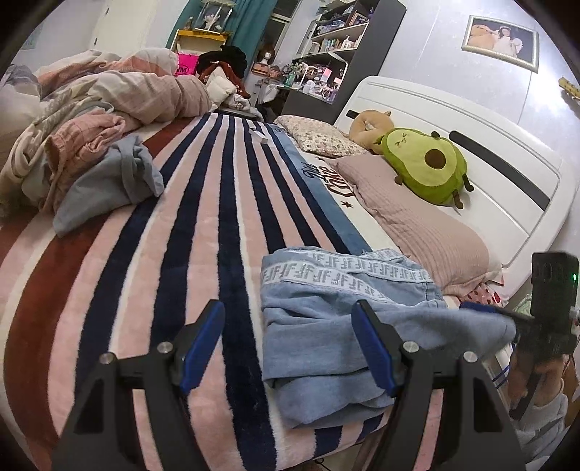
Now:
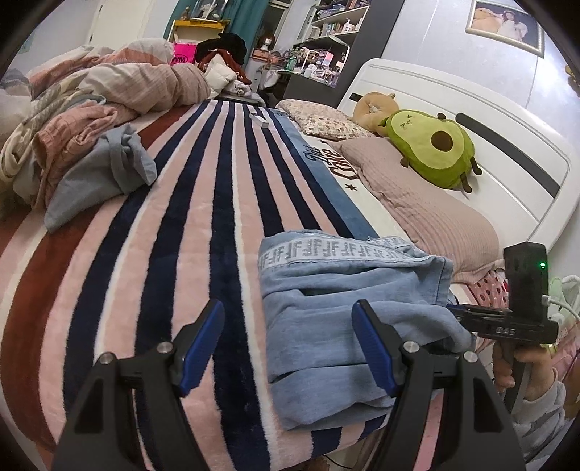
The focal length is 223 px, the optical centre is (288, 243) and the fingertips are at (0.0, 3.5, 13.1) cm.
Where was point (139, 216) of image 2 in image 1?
[149, 227]
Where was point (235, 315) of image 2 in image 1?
[241, 321]
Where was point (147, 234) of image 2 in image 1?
[157, 245]
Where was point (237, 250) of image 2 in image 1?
[243, 263]
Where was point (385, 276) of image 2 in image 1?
[380, 288]
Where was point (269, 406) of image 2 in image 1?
[275, 406]
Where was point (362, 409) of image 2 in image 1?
[359, 409]
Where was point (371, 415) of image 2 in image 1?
[368, 415]
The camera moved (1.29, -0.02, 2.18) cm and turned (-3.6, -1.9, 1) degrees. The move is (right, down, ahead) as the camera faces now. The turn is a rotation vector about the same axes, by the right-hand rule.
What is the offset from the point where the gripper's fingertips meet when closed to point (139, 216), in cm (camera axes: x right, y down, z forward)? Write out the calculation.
In image 1: (149, 227)
Lens distortion: too large to triangulate
Depth ~ 25.0 cm
Right of the camera ~ -20.0 cm
Down from the camera ~ -3.7 cm
From the fingertips = (right, down, depth) - fingertips = (-20.0, -3.7, 25.0) - (0.0, 3.5, 13.1) = (-20.0, -7.2, 11.9) cm
Between the fingers? no
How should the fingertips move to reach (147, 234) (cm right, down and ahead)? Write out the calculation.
In image 1: (157, 245)
Lens distortion: too large to triangulate
Depth ~ 23.4 cm
Right of the camera ~ -17.3 cm
Down from the camera ~ -1.1 cm
From the fingertips = (right, down, depth) - fingertips = (-17.3, -1.1, 23.4) - (0.0, 3.5, 13.1) = (-17.3, -4.6, 10.3) cm
Between the fingers? no
